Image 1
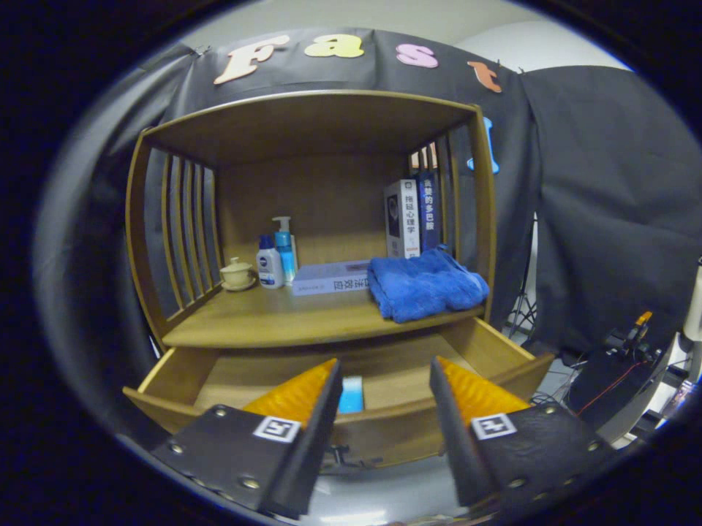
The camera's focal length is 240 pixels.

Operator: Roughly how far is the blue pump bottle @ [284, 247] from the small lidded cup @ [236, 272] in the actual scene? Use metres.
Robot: 0.135
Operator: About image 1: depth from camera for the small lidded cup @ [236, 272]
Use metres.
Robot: 0.516
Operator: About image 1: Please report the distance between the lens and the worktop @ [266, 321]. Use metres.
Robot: 0.356
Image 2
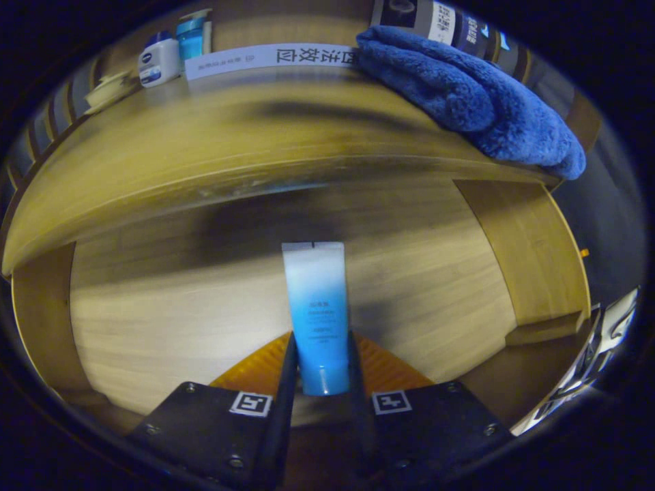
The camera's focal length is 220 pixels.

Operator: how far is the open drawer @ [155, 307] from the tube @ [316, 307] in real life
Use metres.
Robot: 0.137
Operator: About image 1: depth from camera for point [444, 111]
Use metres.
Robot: 0.291
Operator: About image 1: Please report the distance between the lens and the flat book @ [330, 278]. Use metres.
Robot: 0.474
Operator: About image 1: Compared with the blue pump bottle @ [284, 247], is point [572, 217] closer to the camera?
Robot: no
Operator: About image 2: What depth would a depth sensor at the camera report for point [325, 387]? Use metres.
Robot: 0.104
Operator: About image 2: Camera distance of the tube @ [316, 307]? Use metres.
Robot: 0.130
